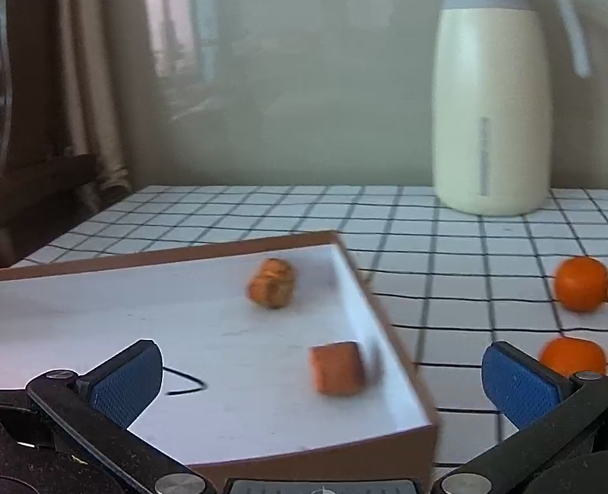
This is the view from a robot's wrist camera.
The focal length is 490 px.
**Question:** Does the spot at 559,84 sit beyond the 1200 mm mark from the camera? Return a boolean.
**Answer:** False

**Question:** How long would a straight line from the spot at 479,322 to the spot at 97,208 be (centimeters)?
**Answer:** 62.7

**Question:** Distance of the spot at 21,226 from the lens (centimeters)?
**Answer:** 57.4

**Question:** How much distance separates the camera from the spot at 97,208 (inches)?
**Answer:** 28.9

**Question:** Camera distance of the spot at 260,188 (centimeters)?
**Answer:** 64.2

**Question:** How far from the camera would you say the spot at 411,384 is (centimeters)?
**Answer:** 20.0

